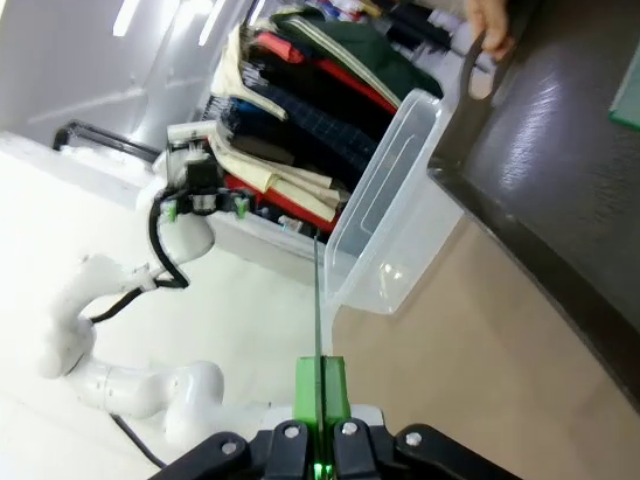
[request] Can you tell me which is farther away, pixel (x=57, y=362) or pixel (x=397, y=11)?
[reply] pixel (x=397, y=11)
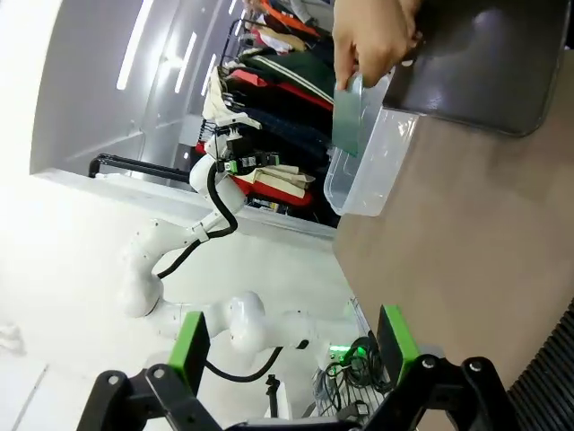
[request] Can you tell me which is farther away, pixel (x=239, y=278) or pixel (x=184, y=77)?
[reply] pixel (x=184, y=77)
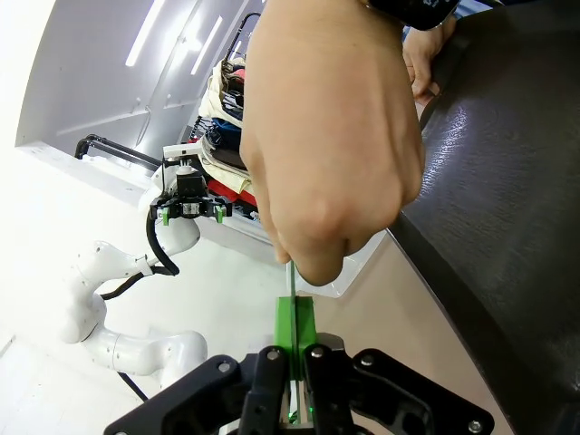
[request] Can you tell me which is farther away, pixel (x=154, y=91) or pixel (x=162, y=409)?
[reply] pixel (x=154, y=91)
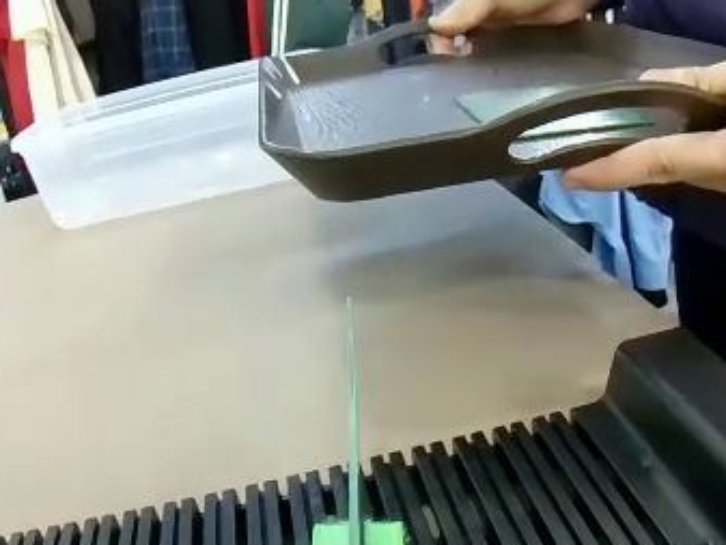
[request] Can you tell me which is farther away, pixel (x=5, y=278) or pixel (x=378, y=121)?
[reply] pixel (x=5, y=278)
